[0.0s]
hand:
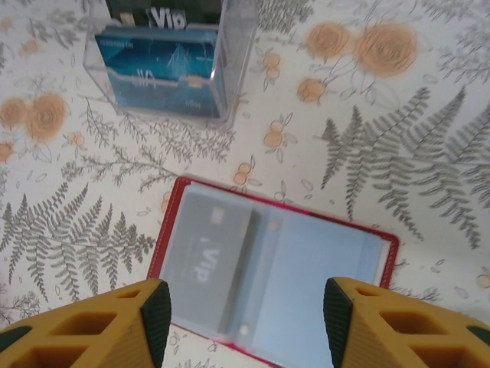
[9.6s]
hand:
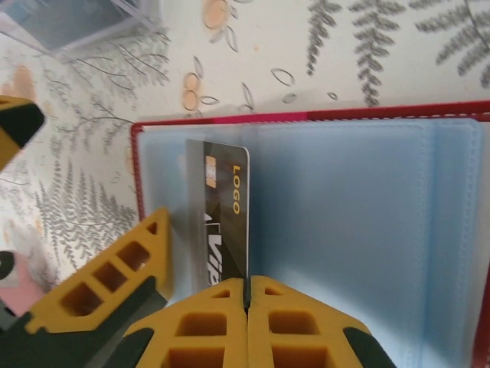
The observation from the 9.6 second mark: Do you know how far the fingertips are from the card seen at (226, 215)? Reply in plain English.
Around 1.0 in to the card seen at (226, 215).
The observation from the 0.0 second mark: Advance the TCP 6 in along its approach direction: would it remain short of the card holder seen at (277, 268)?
no
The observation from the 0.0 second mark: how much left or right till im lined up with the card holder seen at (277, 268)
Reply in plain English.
Roughly 0.8 in to the right.
